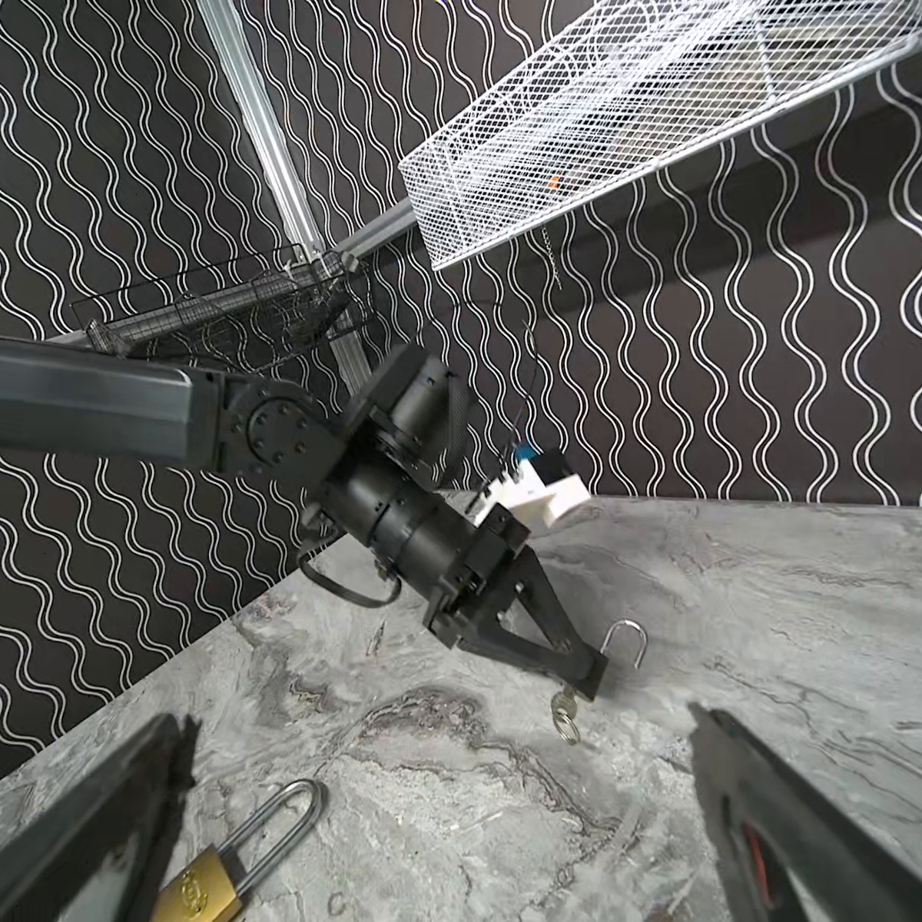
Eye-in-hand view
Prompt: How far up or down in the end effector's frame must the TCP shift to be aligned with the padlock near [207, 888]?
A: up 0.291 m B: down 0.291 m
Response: B

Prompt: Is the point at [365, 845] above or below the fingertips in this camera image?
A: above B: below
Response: B

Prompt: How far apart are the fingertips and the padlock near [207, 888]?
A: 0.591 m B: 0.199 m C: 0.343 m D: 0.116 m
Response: C

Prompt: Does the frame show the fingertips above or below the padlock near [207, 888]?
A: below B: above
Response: B

